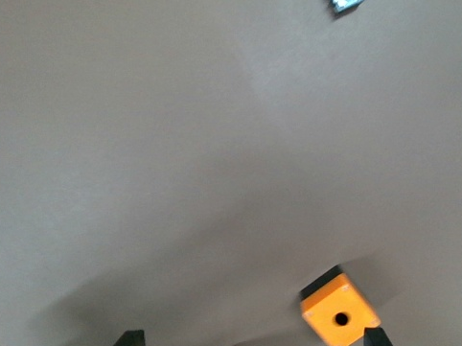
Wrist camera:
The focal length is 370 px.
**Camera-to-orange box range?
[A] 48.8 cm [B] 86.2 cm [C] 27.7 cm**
A

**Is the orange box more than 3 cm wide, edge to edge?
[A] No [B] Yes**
B

